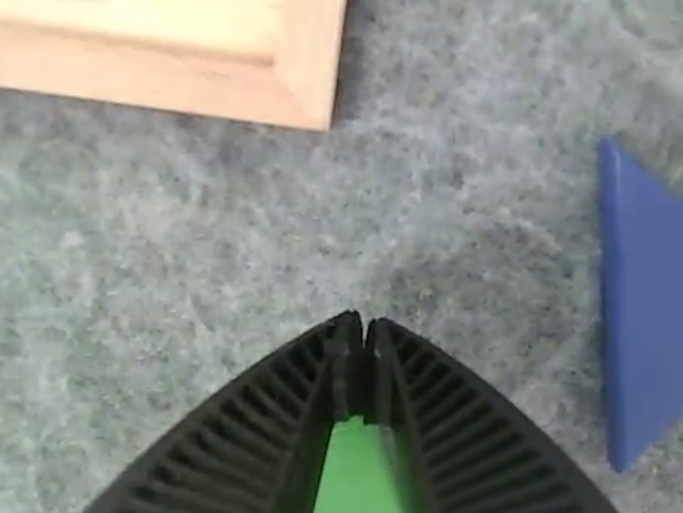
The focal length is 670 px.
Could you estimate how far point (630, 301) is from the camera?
126 mm, roughly.
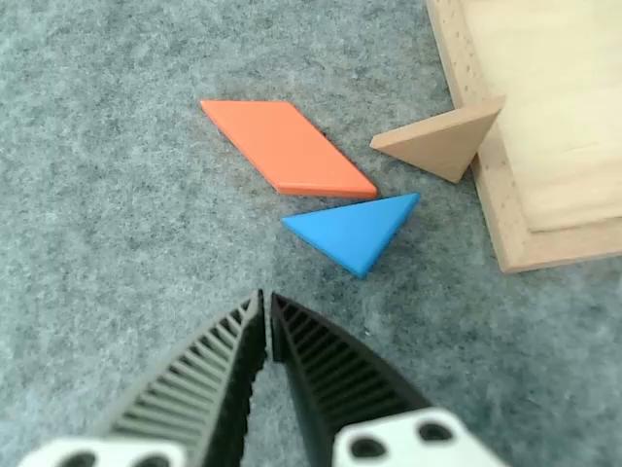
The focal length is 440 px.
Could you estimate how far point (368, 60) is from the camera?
175 mm, roughly.
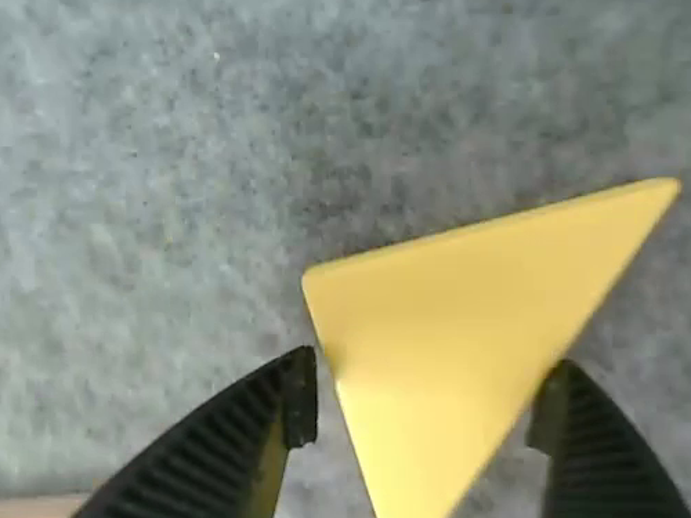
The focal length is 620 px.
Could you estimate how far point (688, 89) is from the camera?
113 mm, roughly.
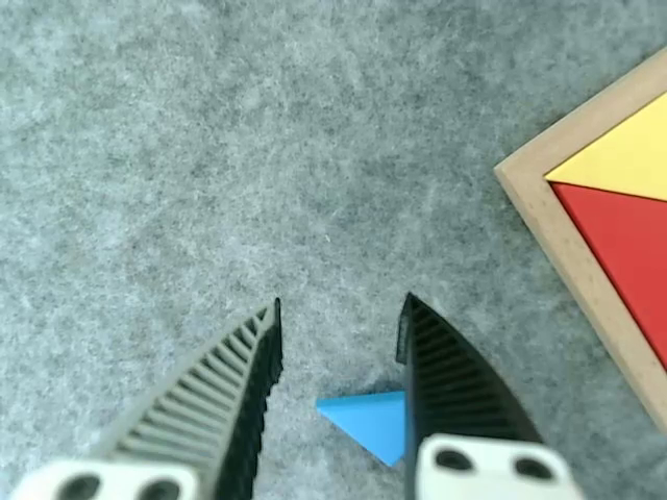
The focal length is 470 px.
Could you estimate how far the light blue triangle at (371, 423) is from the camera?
161 mm, roughly.
